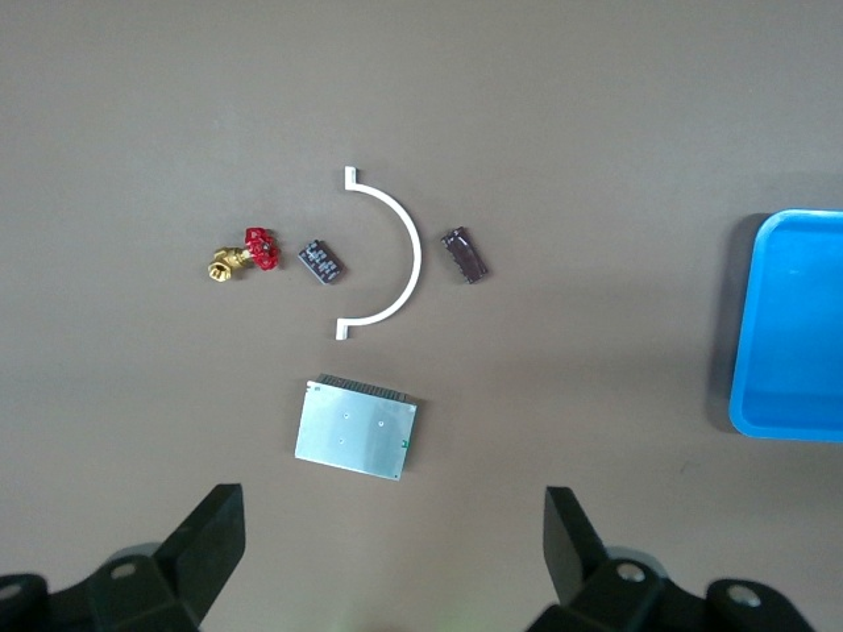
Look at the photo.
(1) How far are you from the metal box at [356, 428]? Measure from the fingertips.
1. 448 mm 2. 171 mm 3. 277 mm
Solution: 1
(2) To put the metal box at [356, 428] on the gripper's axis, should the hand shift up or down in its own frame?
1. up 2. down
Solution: 2
